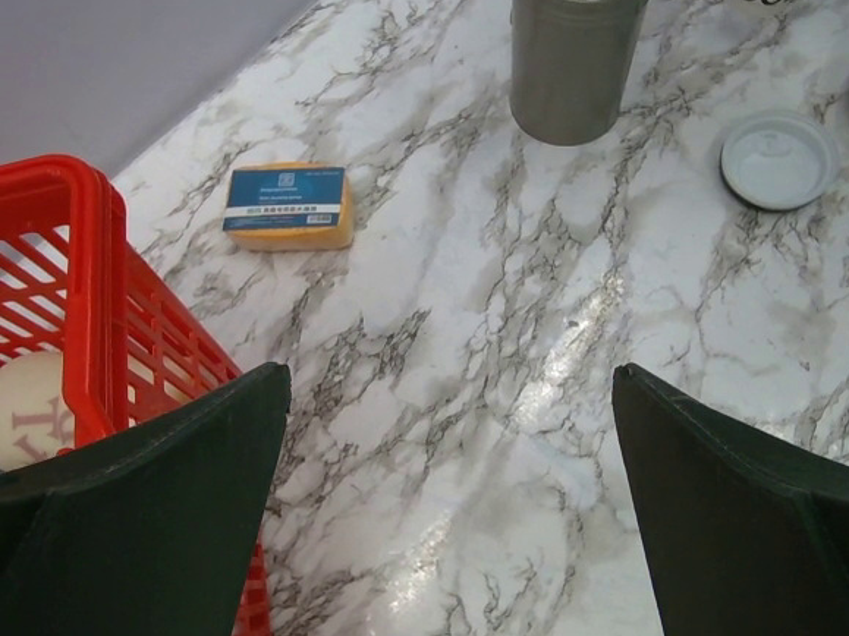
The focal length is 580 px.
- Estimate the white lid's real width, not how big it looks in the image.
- About 95 millimeters.
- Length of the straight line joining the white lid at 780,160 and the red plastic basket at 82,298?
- I get 521 millimeters.
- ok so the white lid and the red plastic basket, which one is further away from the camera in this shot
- The white lid, it's more distant.
